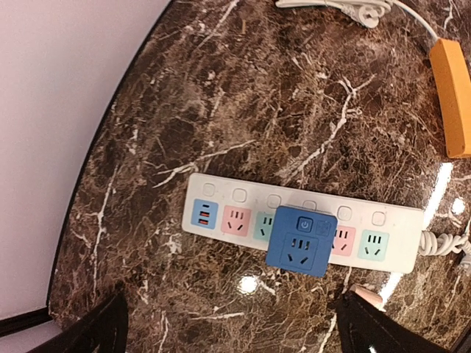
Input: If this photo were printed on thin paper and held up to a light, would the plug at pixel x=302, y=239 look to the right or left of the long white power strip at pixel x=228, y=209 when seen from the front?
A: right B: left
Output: A: right
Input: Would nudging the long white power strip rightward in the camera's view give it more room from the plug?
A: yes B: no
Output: B: no
